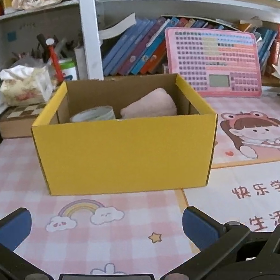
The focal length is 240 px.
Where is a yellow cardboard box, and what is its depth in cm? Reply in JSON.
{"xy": [126, 152], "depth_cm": 31.0}
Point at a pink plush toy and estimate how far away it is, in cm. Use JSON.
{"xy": [149, 106], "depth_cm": 42.7}
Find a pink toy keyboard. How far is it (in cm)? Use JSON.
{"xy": [212, 62], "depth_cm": 64.4}
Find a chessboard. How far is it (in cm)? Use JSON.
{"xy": [25, 115], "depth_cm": 52.4}
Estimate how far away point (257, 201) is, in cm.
29.7
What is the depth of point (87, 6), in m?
0.57
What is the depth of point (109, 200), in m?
0.34
